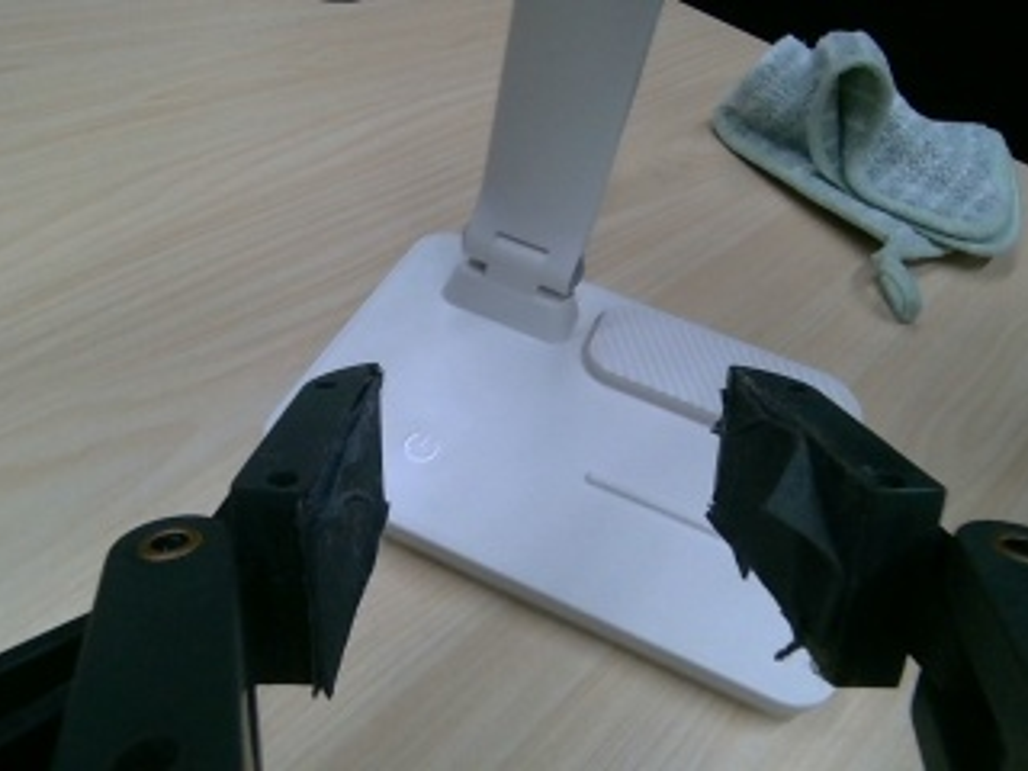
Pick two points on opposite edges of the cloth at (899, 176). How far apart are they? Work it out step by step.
Actual size ≈ 14.8 cm
Edges: (771, 48), (977, 254)
Apparent size = √((977 - 771)² + (254 - 48)²) = 291 px
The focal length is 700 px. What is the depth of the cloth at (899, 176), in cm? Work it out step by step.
Depth = focal length × actual size / apparent size = 700 × 14.8 / 291 = 35.6 cm
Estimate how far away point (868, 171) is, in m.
0.36
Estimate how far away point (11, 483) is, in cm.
19.2
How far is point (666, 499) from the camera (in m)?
0.21
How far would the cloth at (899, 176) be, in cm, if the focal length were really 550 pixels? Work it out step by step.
Depth = focal length × actual size / apparent size = 550 × 14.8 / 291 = 28.0 cm
